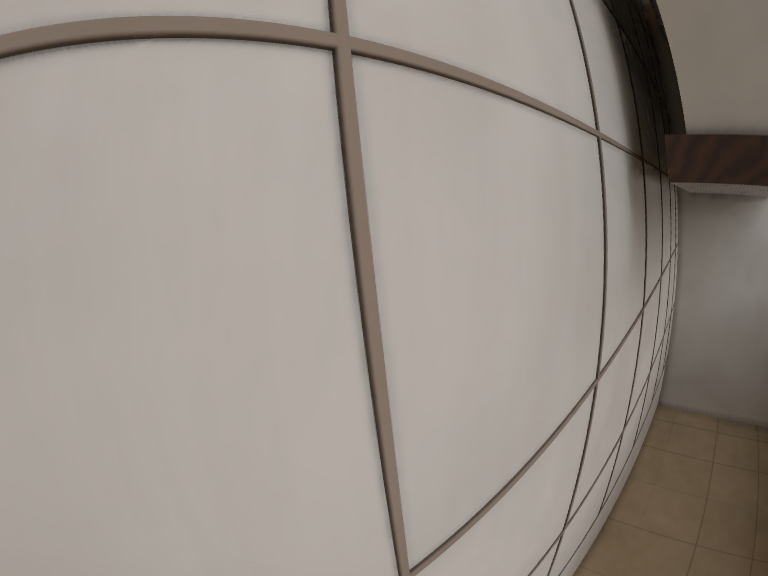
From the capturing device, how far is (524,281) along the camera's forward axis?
27.0cm

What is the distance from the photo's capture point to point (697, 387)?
157.9 cm

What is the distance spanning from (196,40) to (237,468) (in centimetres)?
17.4

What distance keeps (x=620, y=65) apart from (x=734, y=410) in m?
2.210

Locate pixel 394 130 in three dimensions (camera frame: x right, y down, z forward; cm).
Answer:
(0.5, -7.9, 17.0)

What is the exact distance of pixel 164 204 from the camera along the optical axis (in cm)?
10.7

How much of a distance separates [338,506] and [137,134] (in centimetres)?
19.6

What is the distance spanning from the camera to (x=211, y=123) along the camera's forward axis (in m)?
0.114

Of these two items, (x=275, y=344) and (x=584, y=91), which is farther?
(x=584, y=91)

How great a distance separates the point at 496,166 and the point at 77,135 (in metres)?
0.235

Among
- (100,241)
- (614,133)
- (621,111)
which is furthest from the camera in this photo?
(621,111)

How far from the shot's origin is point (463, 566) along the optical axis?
0.281 meters

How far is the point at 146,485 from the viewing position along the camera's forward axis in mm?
106

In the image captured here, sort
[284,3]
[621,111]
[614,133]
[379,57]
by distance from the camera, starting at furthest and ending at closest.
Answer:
[621,111]
[614,133]
[379,57]
[284,3]

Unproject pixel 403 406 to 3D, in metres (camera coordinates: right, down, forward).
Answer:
(0.011, 0.066, 0.194)

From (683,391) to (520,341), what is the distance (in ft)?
7.613

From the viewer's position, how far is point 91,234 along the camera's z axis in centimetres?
9.1

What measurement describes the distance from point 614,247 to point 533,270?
29.2 cm

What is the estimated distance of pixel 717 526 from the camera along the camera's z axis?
2.703ft

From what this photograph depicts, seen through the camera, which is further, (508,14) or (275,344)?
(508,14)

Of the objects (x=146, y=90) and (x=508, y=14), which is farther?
(x=508, y=14)

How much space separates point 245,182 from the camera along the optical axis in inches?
4.96

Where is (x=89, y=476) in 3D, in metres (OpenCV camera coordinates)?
(-0.110, 0.071, 0.091)
